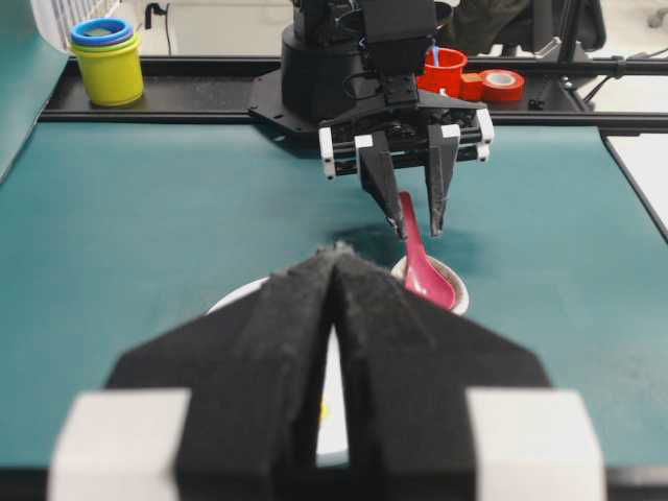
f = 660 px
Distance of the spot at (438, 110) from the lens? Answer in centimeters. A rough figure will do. 53
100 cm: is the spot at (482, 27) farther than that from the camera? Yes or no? yes
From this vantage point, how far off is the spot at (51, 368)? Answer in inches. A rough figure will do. 18
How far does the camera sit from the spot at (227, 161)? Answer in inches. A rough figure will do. 27
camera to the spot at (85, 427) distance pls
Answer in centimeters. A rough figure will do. 6
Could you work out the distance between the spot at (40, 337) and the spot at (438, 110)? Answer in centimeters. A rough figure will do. 35
